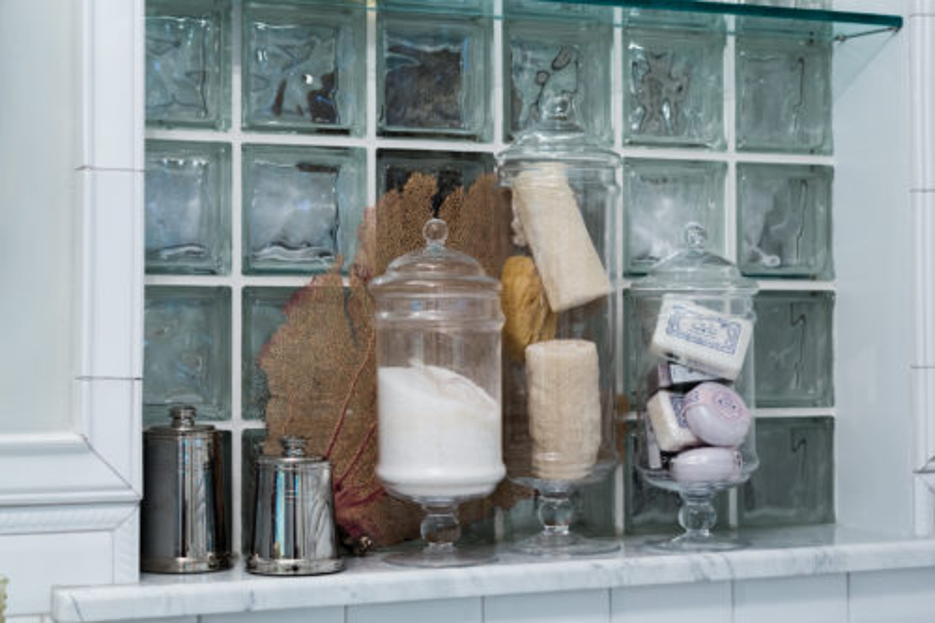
Query: Depth to the glass block at (186, 352), please. [centimetres] Say it as you would aloud.
Result: Two hundred twenty-nine centimetres
Query: How far back from the lens is the chrome canister lid at (182, 423) (centimetres)? Say it as you would aloud.
Result: Two hundred seventeen centimetres
Query: Please tell me the depth of the stainless steel canister at (186, 496) as seen from the camera. [centimetres] Say it as you would aloud.
Result: Two hundred sixteen centimetres
Query: dist the glass block at (186, 352) to the stainless steel canister at (186, 496) (centimetres)? Say it as you would aloud.
Result: Twenty centimetres
Query: What's the camera's distance to the point at (238, 375) (centimetres)? Say it as you would aloud.
Result: Two hundred twenty-nine centimetres
Query: What's the depth to the point at (853, 345) (centimetres)? Say it as you would aloud.
Result: Two hundred forty-seven centimetres
Query: Need depth of the point at (272, 212) from the camera. [centimetres] Say it as you would aloud.
Result: Two hundred thirty-two centimetres
Query: The point at (305, 133) — depth (centimetres)? Say it as you would aloud.
Result: Two hundred thirty-four centimetres
